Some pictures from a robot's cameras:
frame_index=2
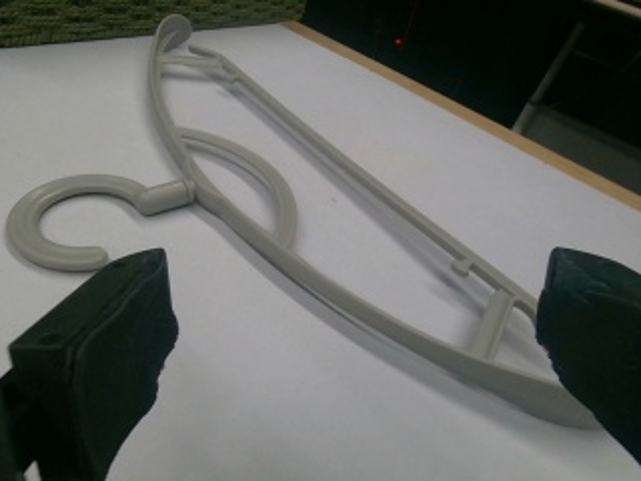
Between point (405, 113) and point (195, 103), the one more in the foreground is point (195, 103).
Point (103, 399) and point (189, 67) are 0.347m apart.
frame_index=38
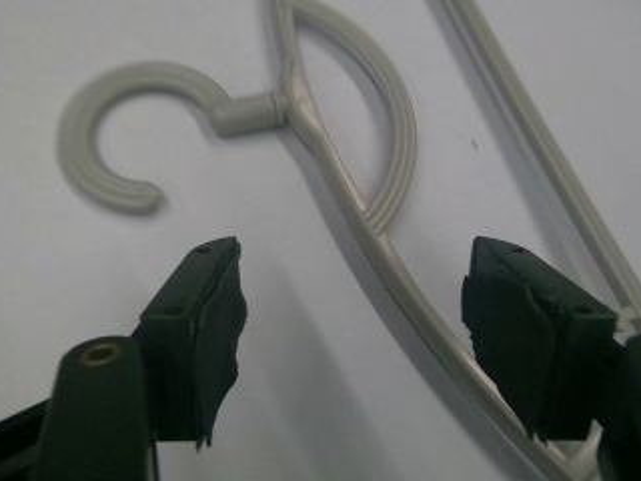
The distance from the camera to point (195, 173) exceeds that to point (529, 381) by 0.089m.
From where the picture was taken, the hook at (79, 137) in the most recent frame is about 0.162m away.
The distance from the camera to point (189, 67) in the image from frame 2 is 0.358m.
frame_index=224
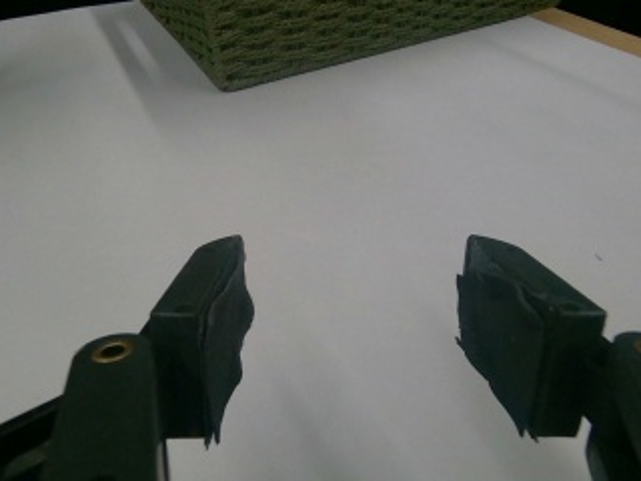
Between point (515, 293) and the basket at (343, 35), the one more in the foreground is point (515, 293).
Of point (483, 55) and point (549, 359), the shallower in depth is point (549, 359).
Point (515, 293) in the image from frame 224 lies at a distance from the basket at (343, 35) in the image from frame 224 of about 0.329m.
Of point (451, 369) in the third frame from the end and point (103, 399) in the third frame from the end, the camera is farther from point (451, 369) in the third frame from the end.
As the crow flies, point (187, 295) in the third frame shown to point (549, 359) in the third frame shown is 0.061m.
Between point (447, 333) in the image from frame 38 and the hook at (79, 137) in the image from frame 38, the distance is 0.153m.
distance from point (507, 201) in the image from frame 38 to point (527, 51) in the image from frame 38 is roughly 0.094m
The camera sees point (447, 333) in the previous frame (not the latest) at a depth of 0.153m.
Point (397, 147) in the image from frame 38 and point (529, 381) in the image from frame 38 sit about 0.127m from each other.
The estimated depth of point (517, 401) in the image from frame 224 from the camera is 0.079m.
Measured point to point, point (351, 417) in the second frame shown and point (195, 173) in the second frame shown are 0.105m apart.
